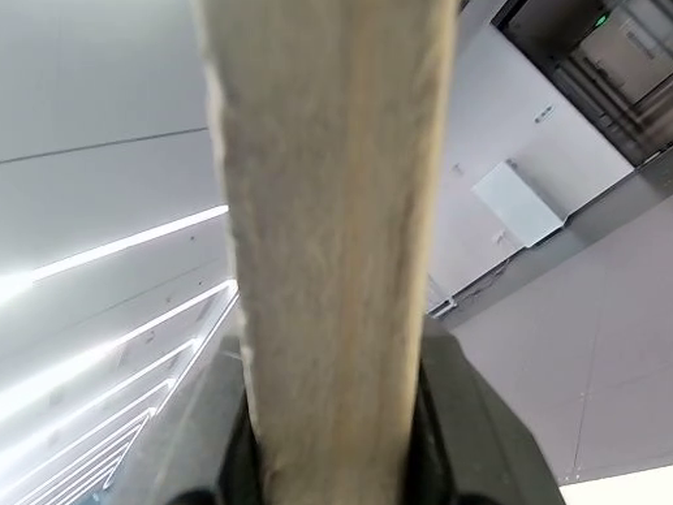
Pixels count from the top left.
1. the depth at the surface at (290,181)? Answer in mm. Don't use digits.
Fifty-four millimetres
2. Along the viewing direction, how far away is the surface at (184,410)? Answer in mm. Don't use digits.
Sixty millimetres
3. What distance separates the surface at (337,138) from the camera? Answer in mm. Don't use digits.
Fifty-four millimetres
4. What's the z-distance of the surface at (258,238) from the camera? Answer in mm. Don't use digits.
Fifty-four millimetres
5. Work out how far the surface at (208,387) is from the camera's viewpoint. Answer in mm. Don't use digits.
Sixty-three millimetres
